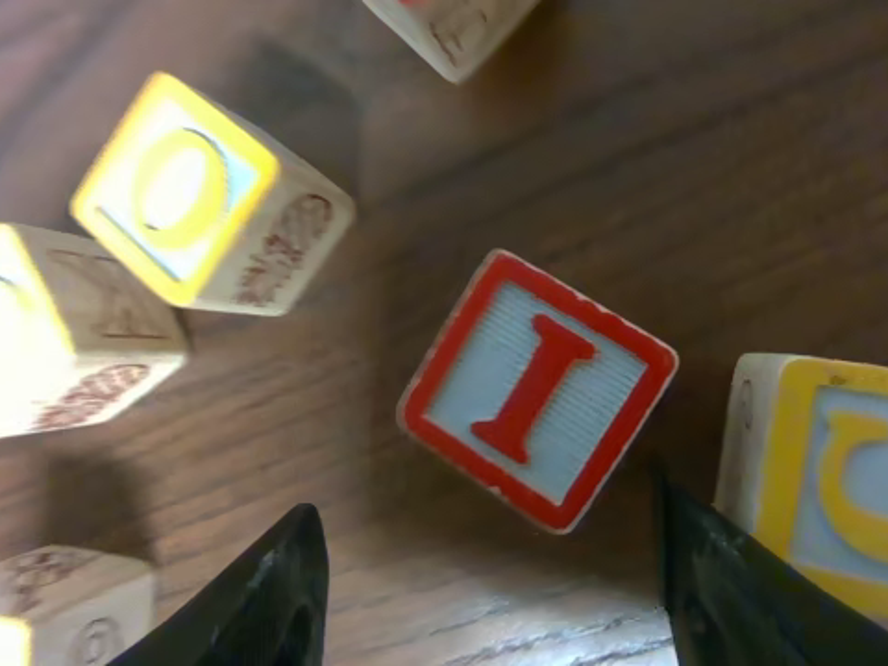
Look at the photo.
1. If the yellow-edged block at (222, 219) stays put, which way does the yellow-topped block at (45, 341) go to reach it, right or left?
right
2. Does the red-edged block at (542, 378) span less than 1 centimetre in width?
No
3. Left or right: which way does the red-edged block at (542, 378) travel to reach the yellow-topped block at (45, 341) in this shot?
left
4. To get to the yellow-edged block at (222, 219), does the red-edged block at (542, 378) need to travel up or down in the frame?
up
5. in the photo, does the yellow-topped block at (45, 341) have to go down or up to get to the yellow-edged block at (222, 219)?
up
